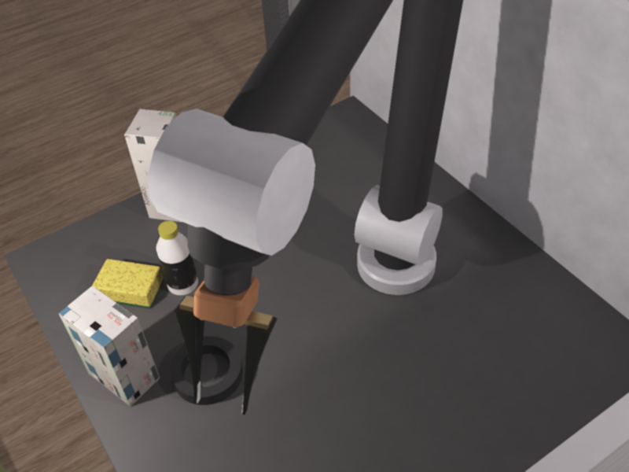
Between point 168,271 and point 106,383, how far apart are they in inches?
8.13

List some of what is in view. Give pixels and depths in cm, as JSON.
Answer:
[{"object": "box", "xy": [111, 344], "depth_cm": 100.4}, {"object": "sponge", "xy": [130, 282], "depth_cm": 122.9}]

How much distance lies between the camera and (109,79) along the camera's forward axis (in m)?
3.184

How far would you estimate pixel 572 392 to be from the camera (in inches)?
43.23

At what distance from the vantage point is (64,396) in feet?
6.938

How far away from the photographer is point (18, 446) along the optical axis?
2.012 meters

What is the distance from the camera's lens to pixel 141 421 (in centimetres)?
109.5

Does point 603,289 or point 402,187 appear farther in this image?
point 603,289

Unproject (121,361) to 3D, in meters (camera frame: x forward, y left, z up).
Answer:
(1.041, 0.276, -0.180)

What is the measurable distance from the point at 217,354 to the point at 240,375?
6.3cm

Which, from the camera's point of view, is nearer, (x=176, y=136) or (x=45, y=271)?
(x=176, y=136)

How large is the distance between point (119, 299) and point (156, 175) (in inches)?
25.68

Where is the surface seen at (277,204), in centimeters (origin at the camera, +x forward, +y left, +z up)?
(62.5, 3.2, 2.7)

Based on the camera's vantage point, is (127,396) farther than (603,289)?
No

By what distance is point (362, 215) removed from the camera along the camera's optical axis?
1.174 metres

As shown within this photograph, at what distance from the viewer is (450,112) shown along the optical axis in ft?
4.404

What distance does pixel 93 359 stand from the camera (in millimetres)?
1071

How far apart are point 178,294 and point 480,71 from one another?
63.8 centimetres
